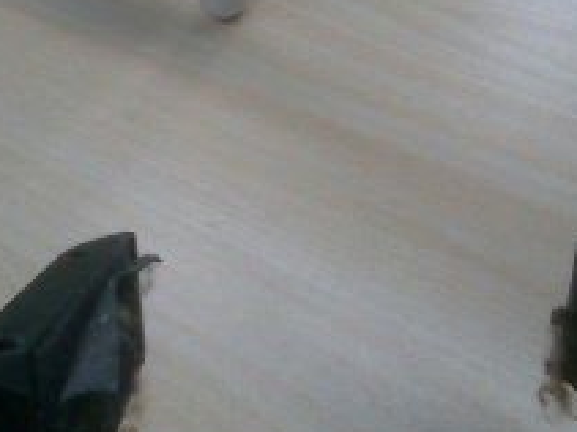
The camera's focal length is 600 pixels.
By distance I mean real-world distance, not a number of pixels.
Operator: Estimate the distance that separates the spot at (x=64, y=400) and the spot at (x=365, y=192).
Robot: 11.2 cm
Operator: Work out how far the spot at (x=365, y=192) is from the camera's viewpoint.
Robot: 16.6 cm
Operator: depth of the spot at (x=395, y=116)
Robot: 18.0 cm
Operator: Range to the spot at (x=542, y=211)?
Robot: 15.6 cm
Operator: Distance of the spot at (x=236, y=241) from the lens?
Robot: 16.2 cm
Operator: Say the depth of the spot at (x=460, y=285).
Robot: 14.7 cm
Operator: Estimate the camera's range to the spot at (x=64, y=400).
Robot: 7.0 cm
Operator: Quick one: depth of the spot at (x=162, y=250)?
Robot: 16.4 cm
